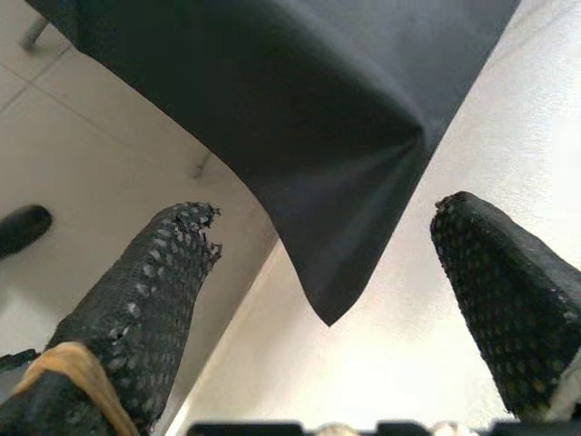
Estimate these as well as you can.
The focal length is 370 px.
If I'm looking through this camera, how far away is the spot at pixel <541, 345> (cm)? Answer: 6.3 centimetres
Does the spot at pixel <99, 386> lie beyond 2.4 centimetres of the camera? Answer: yes
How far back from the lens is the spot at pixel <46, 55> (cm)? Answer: 79.5 centimetres
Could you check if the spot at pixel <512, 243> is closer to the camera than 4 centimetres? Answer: no
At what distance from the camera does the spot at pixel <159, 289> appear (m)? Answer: 0.070 metres
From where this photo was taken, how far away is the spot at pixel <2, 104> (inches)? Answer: 29.1 inches
